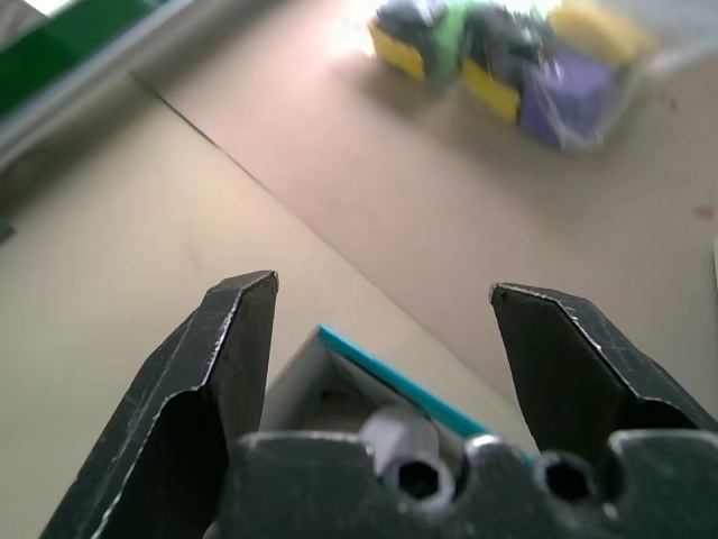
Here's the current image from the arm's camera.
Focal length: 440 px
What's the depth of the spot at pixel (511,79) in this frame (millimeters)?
about 345 mm

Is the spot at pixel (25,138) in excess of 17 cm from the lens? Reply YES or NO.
YES

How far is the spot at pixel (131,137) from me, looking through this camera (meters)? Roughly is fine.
about 0.40 m

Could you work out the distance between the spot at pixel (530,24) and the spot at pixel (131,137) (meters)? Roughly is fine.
about 0.35 m

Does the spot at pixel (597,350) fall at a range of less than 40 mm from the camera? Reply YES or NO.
NO

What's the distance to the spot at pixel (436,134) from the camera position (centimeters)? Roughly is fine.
about 37 cm

